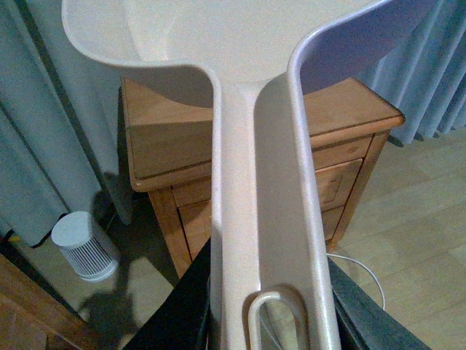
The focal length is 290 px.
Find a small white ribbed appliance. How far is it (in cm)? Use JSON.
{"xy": [84, 244], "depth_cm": 73.7}
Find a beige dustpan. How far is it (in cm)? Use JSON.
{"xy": [262, 183], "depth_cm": 9.8}
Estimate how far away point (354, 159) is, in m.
0.576
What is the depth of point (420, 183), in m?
1.054
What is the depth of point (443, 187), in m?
1.035
